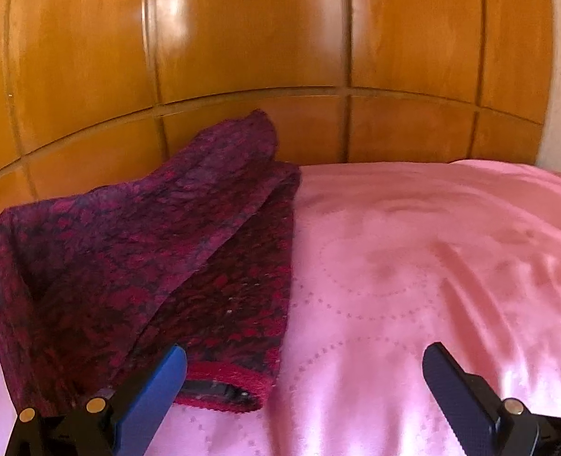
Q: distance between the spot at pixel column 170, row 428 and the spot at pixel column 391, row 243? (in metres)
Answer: 0.289 meters
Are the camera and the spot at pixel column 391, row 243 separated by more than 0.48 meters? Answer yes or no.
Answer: no
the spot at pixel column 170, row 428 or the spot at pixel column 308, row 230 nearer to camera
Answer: the spot at pixel column 170, row 428
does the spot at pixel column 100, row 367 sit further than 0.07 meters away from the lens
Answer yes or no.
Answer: yes
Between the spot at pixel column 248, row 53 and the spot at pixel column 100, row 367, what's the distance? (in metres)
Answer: 0.594 meters
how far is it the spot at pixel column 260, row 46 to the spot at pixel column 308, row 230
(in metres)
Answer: 0.433 meters
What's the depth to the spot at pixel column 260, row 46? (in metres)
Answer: 0.522 meters
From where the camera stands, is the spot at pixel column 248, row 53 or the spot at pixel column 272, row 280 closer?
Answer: the spot at pixel column 272, row 280
